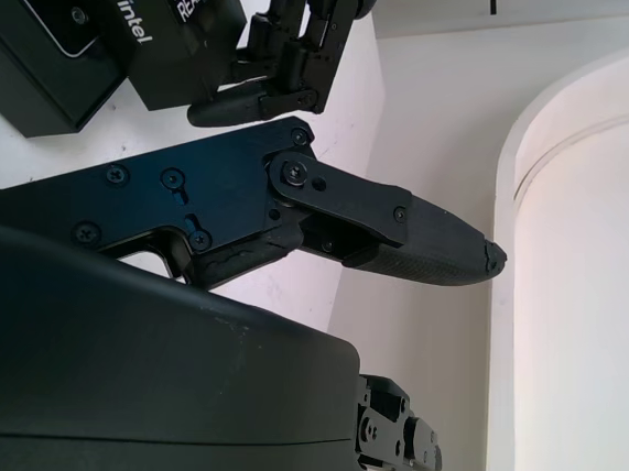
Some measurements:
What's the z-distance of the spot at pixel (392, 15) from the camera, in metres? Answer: Roughly 1.380 m from the viewpoint.
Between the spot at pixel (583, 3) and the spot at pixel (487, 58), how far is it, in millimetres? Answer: 293 mm
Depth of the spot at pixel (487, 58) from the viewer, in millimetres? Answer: That's 1171 mm.
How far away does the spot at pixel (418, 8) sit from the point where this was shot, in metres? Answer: The camera is 1.379 m from the spot at pixel (418, 8).
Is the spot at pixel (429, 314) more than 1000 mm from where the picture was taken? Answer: no
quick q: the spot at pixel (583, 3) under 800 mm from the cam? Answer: no
